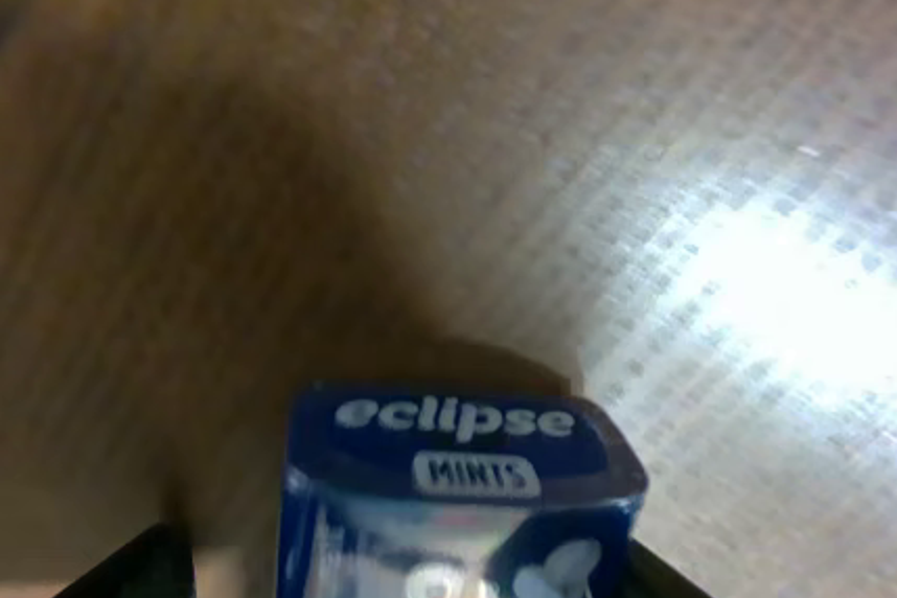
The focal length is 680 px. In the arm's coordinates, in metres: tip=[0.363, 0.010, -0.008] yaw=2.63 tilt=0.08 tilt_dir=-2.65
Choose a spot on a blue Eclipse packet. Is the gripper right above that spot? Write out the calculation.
Blue Eclipse packet: pixel (463, 496)
Where the gripper would land: (374, 561)
Gap right in the image ≈ 0.009 m
Gap up in the image ≈ 0.023 m
Image right, in the arm's axes = (cos(yaw), sin(yaw)) = (cos(2.63), sin(2.63)) = (-0.872, 0.490)
Image up, in the arm's axes = (-sin(yaw), cos(yaw)) = (-0.490, -0.872)
Move = gap right · image right + gap up · image up = 0.009 · (-0.872, 0.490) + 0.023 · (-0.490, -0.872) = (-0.019, -0.016) m
Target = tip + move = (0.363, 0.010) + (-0.019, -0.016) = (0.344, -0.006) m
Length of the move = √((-0.019)² + (-0.016)²) = 0.025 m
Lined up (within 0.02 m)? 0.025 ≥ 0.02, so no
